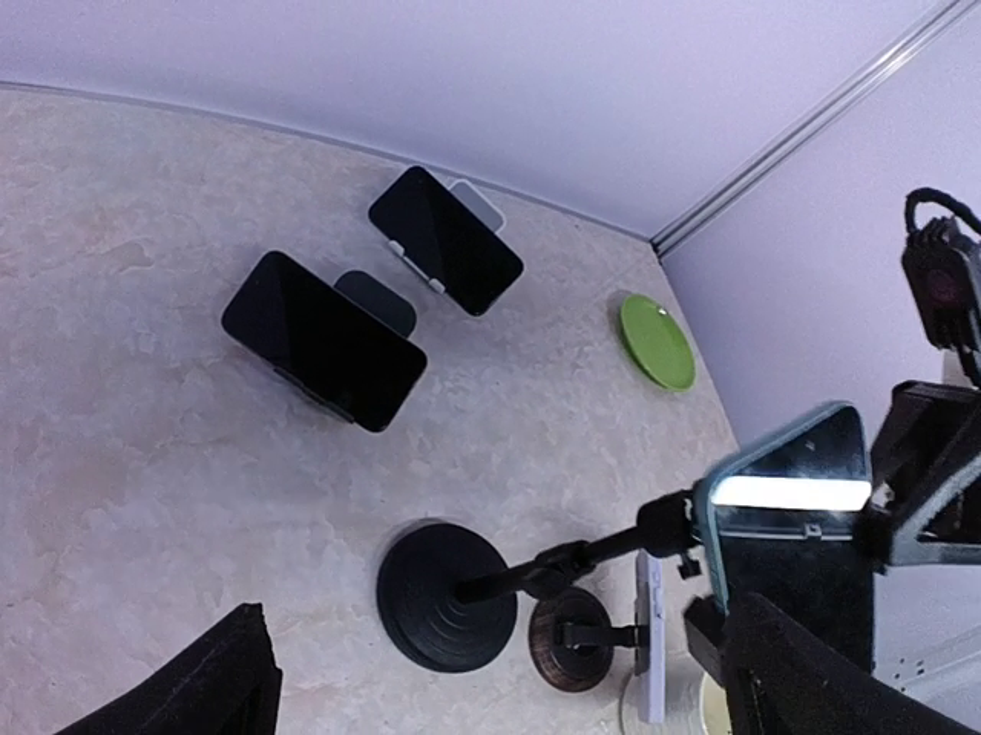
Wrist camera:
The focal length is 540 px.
Query: Left or right: where is the phone at (359, 368) relative to the jaws?
Result: Left
Query: If the gripper moves 17 centimetres in the direction it points, is it still short of the phone at (359, 368), or not? Write 1 for yes and 0 for no.
Result: 1
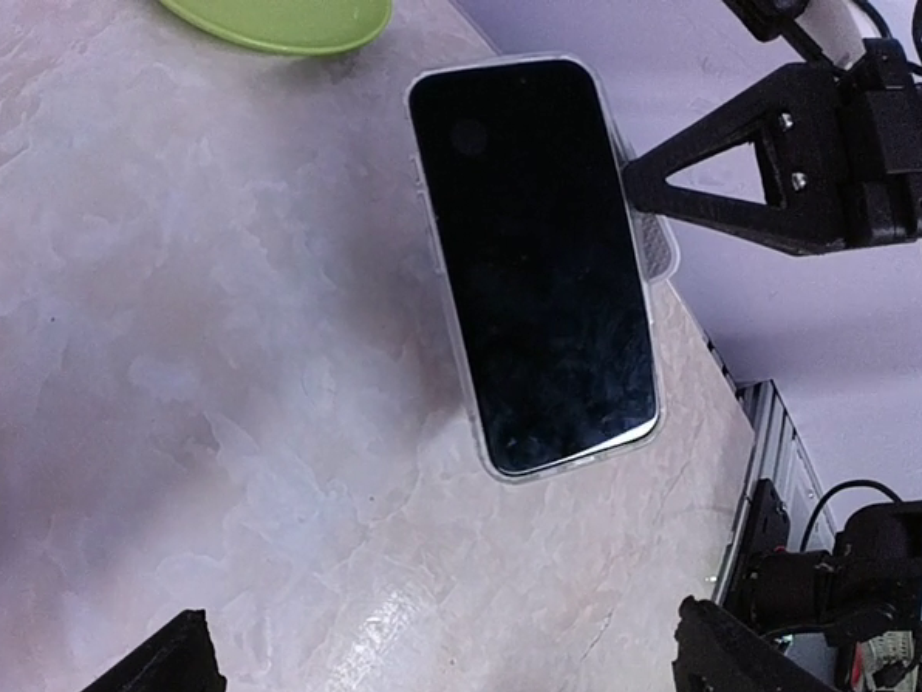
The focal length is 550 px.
Query: Left or right: where is the phone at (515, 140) relative to the jaws?
Result: Right
Query: If the gripper moves 20 centimetres in the direction it points, is it still short of the phone, or not? Write 1 for yes and 0 for no.
Result: 0
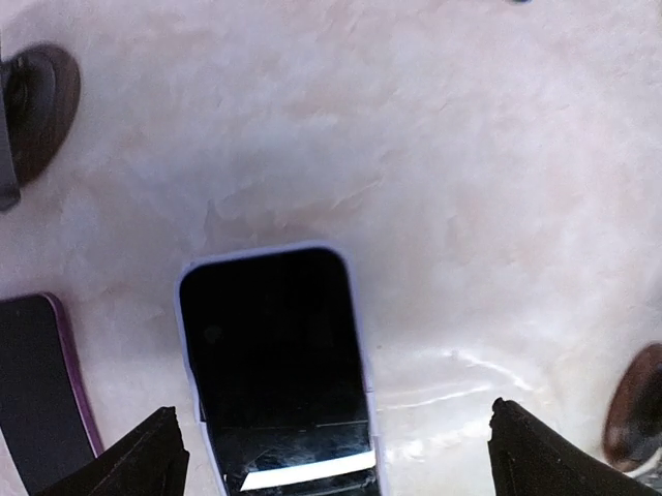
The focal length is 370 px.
Query: Left or right: where is the phone at (274, 359) relative to the jaws?
Result: Left
Query: If the gripper moves 11 centimetres in the direction it points, is it still short of the phone at (274, 359), or not? Write 1 for yes and 0 for no.
Result: 0
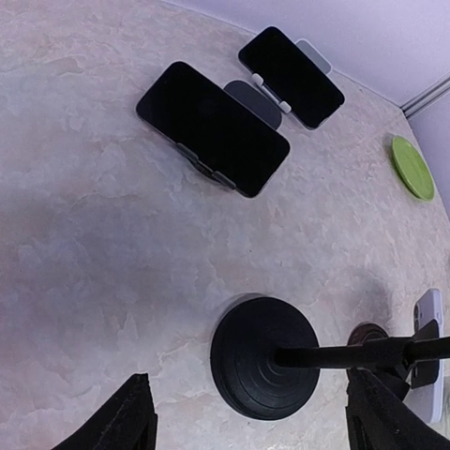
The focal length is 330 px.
Query: Left or right: where is the black phone at (230, 142) relative to the jaws?
Result: Left
Query: If the gripper moves 50 centimetres in the direction it points, is it still short of the black phone at (230, 142), or not? Write 1 for yes and 0 for no.
Result: 0
